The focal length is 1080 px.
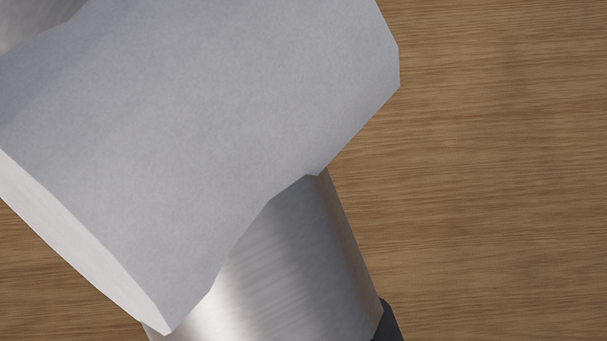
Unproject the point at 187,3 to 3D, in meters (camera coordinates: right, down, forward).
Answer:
(-0.025, -0.036, 0.231)

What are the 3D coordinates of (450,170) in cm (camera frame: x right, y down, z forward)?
(10.6, 0.0, 77.8)

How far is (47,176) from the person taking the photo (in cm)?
21.6

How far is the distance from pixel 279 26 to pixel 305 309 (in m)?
0.07

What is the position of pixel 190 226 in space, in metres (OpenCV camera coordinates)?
(-0.024, 0.012, 0.230)

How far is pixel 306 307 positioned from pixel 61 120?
0.07m

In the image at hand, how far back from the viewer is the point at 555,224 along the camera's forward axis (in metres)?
0.77

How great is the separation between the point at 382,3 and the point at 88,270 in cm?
58.5

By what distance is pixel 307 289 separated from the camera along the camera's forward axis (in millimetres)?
253

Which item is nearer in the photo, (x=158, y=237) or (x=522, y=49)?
(x=158, y=237)

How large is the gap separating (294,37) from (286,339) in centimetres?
7.1

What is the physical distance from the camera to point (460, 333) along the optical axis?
73.7 centimetres

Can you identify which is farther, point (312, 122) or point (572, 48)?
point (572, 48)

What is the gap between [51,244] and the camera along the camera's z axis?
28.2 cm

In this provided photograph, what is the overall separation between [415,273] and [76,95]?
549 millimetres

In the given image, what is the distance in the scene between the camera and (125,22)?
22.9 centimetres

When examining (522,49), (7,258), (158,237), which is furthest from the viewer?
(522,49)

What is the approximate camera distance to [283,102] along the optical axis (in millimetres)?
237

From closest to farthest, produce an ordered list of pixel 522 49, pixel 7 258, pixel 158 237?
pixel 158 237, pixel 7 258, pixel 522 49

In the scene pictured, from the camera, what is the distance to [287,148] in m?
0.24

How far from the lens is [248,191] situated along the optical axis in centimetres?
23.7

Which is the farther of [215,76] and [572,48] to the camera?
[572,48]

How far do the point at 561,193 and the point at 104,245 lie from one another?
604 millimetres
